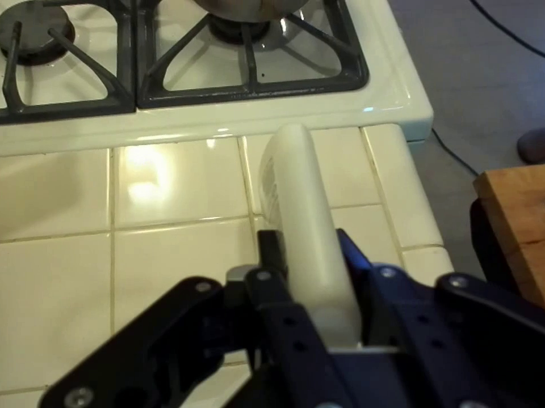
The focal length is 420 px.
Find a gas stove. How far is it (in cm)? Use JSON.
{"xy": [129, 108], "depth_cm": 40.0}
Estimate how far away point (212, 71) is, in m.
0.441
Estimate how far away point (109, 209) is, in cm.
34.6
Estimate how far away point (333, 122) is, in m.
0.390
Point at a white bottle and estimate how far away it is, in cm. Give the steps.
Location: (307, 215)
Edge pixels: (283, 246), (336, 232)
Span in the image = sqrt((336 - 283)**2 + (246 - 232)**2) = 55 px
Physical span ~ 2.0 cm
Depth = focal length * physical span / span in the image = 420 * 2.0 / 55 = 15.3 cm
